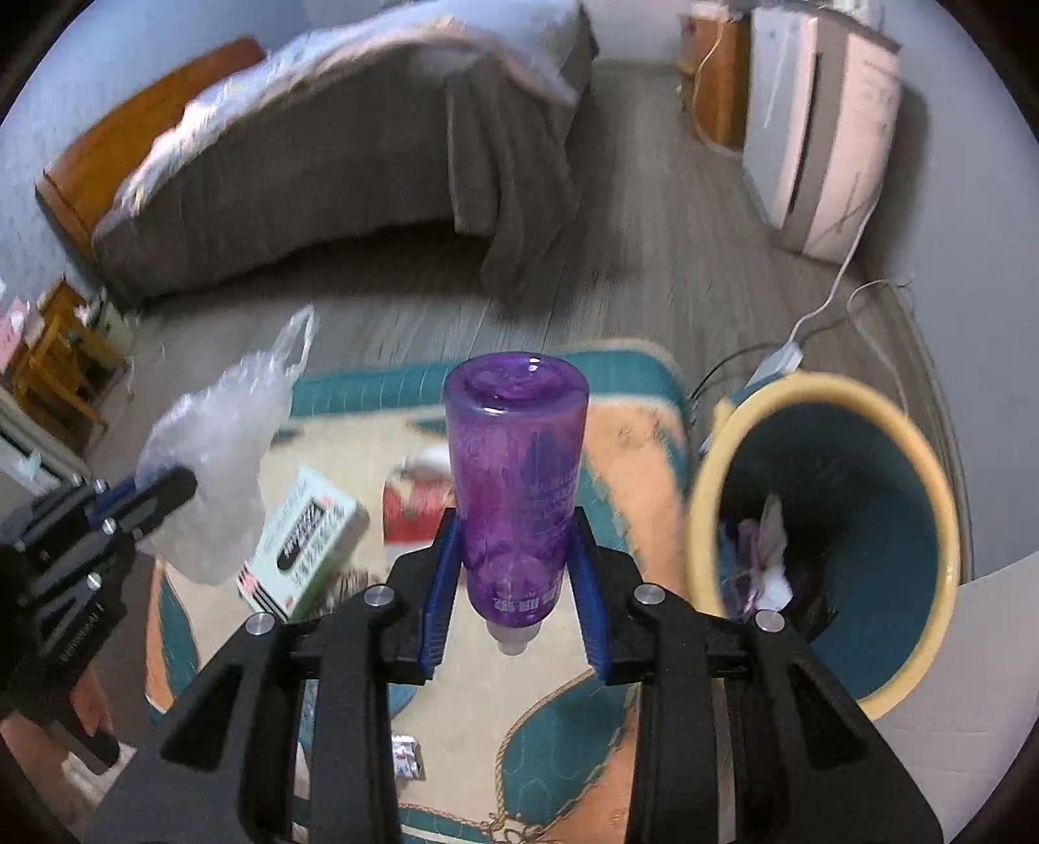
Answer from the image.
Query: In the real world, how wide is the purple bottle near (517, 408)?
Result: 2.8 cm
Query: camera to the purple bottle near (517, 408) distance pls
Result: 7.5 cm
Query: What's the as-the-crow-flies distance from the bag near (218, 432) to the purple bottle near (517, 408)?
Result: 14.1 cm
